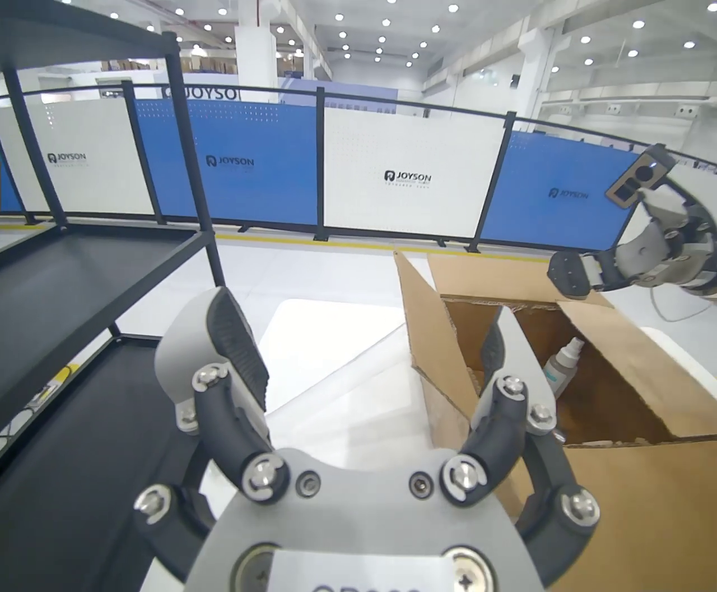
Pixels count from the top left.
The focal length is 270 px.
Where along the depth axis is the small spray bottle at pixel (x=563, y=361), counting from the camera?
~0.379 meters

Next, the distance between the small spray bottle at pixel (x=563, y=361) and the spot at (x=602, y=345).
~0.059 meters

Give the depth of the spot at (x=602, y=345) relative to the camera.
~0.332 meters

what depth is the spot at (x=529, y=176) at
~2.276 meters

Can you tell me which is farther away, the spot at (x=277, y=576) or the spot at (x=506, y=146)?
the spot at (x=506, y=146)

Find the depth of the spot at (x=477, y=290).
~0.424 meters

please estimate depth for the spot at (x=231, y=461)
~0.062 meters

